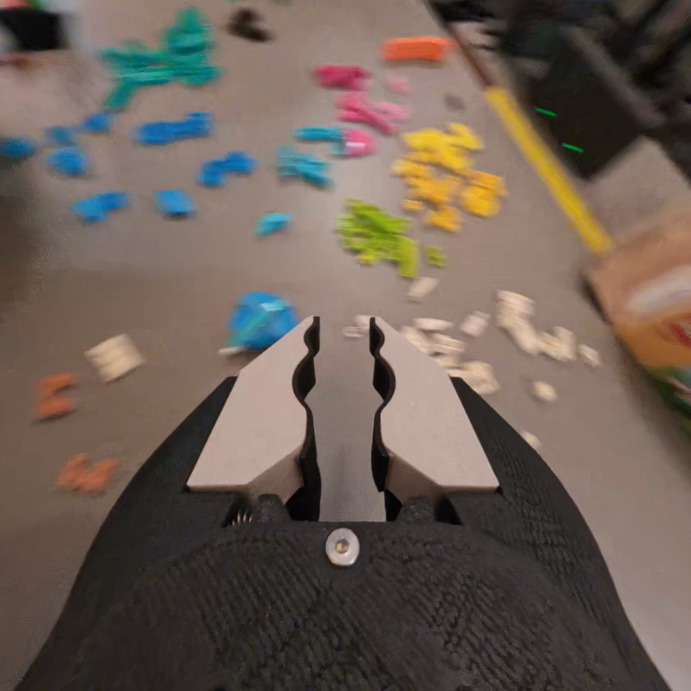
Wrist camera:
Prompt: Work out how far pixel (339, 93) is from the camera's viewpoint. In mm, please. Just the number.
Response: 285

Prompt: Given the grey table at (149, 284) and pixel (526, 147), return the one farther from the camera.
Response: pixel (526, 147)

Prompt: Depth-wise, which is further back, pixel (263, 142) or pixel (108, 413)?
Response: pixel (263, 142)

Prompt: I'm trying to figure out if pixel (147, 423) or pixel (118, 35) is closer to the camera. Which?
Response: pixel (147, 423)

